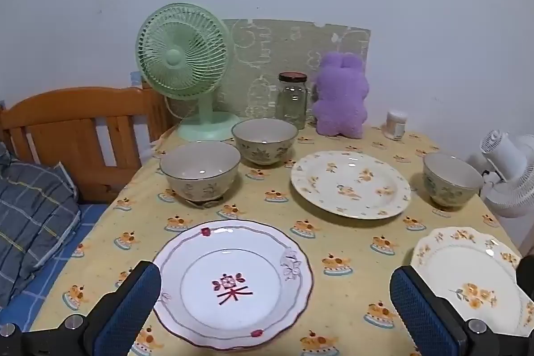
Edge to edge, the purple plush spans 12.1 centimeters.
In this photo, of the green fan and the round floral plate at (237,283), the more distant one is the green fan.
The real-world distance between the round floral plate at (237,283) and the purple plush at (342,86) is approximately 51.9 centimeters.
The purple plush has a depth from the camera of 62.3 centimeters.
